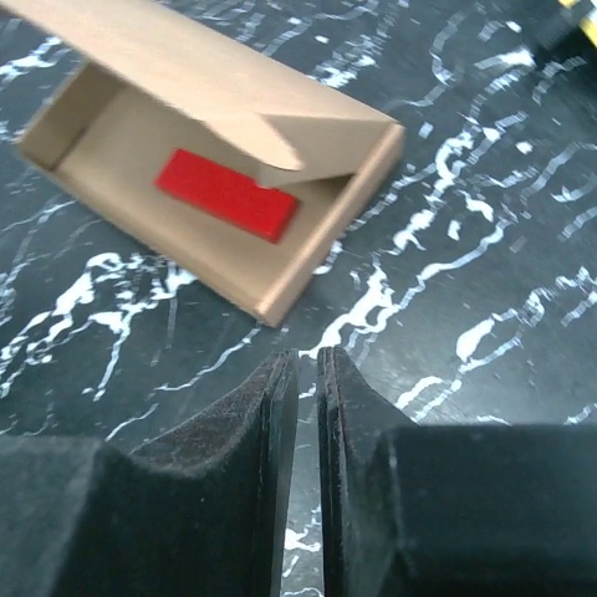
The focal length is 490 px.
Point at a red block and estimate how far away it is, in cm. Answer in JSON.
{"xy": [197, 180], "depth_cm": 29.6}
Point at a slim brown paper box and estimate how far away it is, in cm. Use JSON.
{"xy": [163, 83], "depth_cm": 15.3}
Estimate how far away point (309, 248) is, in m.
0.258
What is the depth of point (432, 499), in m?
0.032
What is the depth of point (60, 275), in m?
0.306
